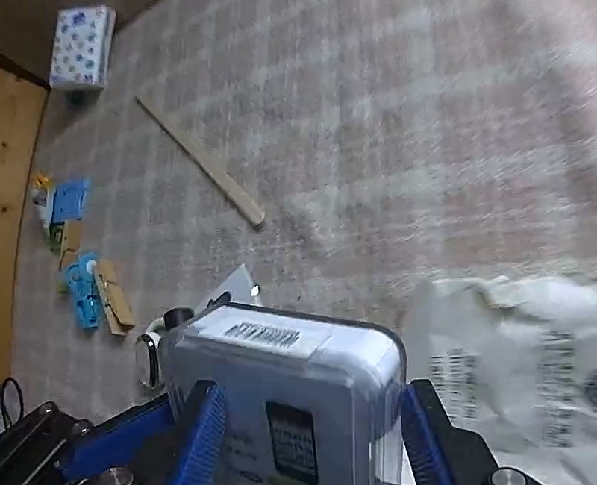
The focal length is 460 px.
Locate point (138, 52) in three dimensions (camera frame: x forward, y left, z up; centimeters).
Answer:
(35.7, 13.7, 16.4)

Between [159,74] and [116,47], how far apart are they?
12.1 centimetres

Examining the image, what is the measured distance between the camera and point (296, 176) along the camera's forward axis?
212mm

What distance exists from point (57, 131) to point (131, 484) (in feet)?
1.55

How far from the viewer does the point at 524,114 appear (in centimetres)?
14.9

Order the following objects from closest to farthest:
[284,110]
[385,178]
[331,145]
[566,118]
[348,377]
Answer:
[348,377], [566,118], [385,178], [331,145], [284,110]

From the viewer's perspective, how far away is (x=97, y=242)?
1.076 feet

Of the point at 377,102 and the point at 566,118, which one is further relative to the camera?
the point at 377,102

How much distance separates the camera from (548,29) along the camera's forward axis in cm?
14.7

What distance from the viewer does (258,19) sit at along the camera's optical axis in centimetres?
25.9

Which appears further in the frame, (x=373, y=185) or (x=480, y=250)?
(x=373, y=185)

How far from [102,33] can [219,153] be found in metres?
0.23

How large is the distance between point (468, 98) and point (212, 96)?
0.526 ft

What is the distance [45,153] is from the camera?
45.3 cm

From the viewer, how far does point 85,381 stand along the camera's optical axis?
0.998ft

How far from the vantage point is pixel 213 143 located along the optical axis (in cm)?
25.8

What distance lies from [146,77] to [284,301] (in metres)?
0.23

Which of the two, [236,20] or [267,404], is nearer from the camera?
[267,404]

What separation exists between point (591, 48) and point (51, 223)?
415mm

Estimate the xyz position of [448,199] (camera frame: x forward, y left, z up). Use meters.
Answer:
(0.163, -0.055, 0.016)

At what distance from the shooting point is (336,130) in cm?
20.3

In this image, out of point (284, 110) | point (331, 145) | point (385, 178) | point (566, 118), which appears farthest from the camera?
point (284, 110)

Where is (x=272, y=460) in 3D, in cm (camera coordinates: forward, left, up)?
(11.5, 0.7, -5.9)
